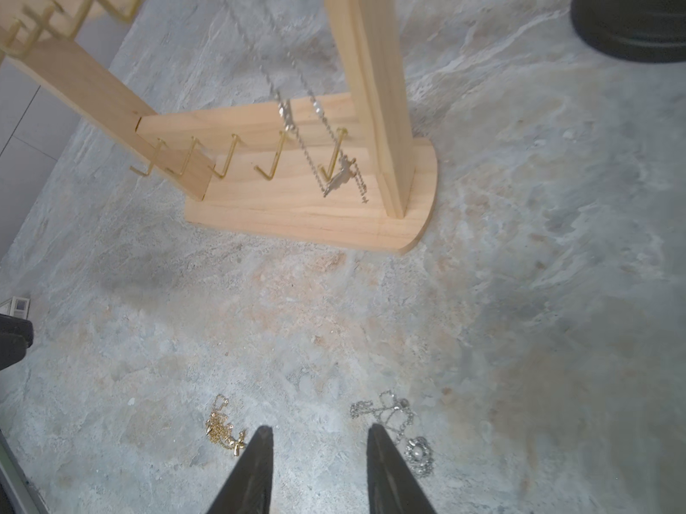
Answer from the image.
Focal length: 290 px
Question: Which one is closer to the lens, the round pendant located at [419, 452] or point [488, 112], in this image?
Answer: round pendant located at [419, 452]

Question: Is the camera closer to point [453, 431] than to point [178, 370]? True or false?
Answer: True.

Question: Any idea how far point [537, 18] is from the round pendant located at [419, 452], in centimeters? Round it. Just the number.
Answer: 32

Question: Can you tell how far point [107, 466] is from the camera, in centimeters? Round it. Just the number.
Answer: 25

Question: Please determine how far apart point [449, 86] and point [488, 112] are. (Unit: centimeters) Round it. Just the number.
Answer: 4

